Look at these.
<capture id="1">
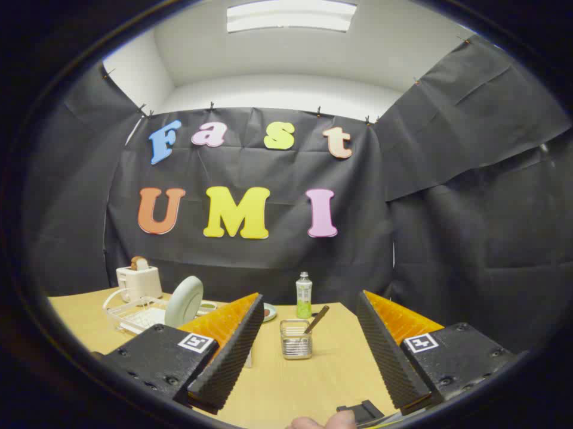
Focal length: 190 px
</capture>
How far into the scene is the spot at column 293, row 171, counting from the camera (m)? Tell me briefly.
I'd say 1.100 m.
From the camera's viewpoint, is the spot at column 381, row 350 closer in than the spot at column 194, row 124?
yes
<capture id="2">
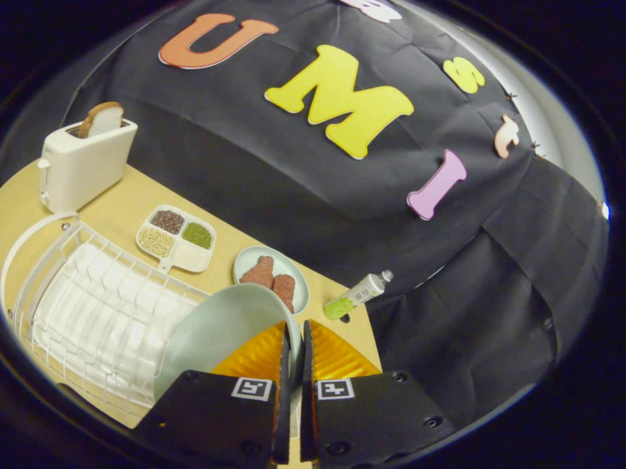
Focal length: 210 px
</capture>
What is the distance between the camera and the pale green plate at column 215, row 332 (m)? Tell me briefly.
About 0.189 m from the camera.
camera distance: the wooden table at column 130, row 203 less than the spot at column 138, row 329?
no
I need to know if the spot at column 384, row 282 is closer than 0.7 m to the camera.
yes
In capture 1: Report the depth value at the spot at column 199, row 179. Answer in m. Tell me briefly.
Maybe 1.030 m.
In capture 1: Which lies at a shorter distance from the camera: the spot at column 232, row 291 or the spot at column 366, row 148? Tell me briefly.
The spot at column 232, row 291 is closer to the camera.
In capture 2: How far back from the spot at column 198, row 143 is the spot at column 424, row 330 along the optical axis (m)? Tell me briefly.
Roughly 0.277 m.
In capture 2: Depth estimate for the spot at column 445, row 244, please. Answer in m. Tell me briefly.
Close to 0.801 m.
